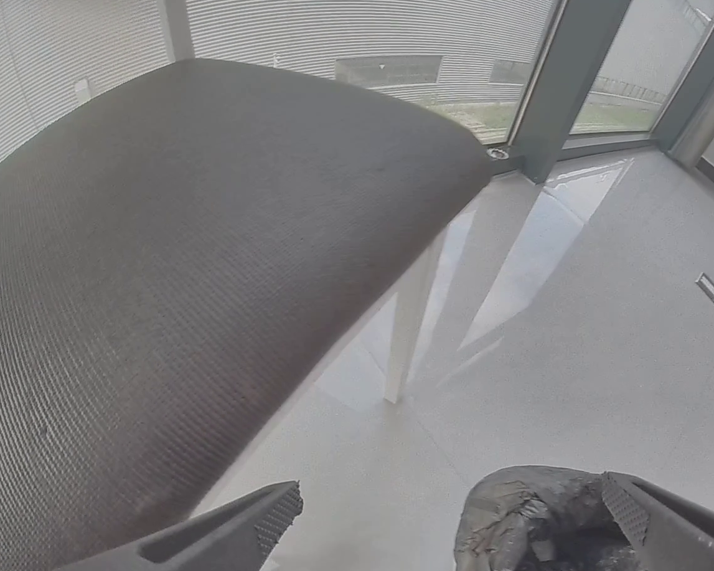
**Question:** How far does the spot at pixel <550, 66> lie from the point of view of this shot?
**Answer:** The camera is separated from the spot at pixel <550, 66> by 72.4cm.

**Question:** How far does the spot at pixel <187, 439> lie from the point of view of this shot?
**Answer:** The camera is separated from the spot at pixel <187, 439> by 8.8cm.

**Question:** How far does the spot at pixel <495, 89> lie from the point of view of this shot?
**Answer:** The camera is separated from the spot at pixel <495, 89> by 80.0cm.

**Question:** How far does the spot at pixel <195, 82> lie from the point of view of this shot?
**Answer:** The camera is separated from the spot at pixel <195, 82> by 25.1cm.

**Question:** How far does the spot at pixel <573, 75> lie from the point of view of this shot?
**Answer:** The camera is separated from the spot at pixel <573, 75> by 67.9cm.

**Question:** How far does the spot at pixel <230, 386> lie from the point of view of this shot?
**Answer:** The camera is separated from the spot at pixel <230, 386> by 9.8cm.

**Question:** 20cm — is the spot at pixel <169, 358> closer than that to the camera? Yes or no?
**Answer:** yes

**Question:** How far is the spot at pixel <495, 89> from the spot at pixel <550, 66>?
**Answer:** A straight line from the spot at pixel <495, 89> to the spot at pixel <550, 66> would be 18.2cm long.

